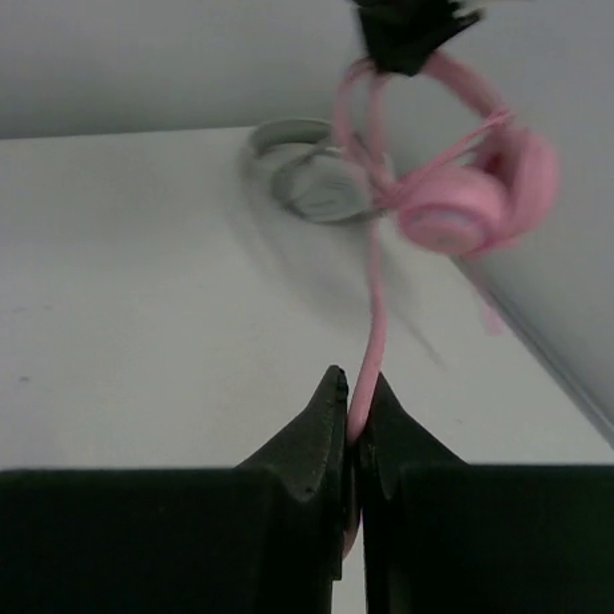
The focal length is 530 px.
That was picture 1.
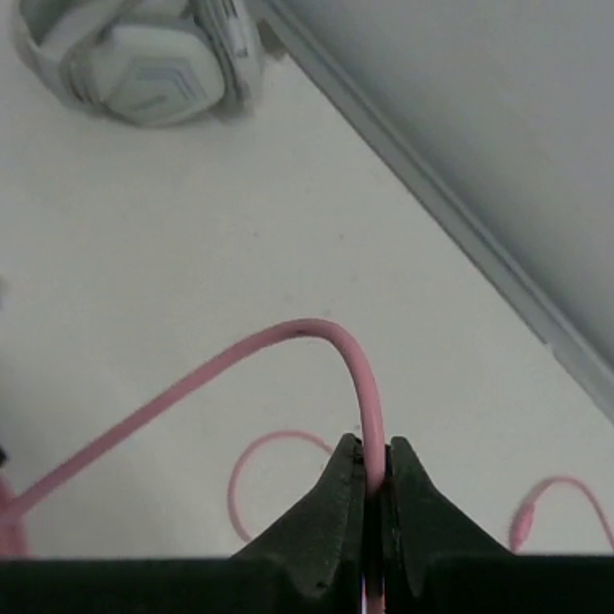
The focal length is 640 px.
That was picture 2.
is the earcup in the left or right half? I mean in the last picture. left
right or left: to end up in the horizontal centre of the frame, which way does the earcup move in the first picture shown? left
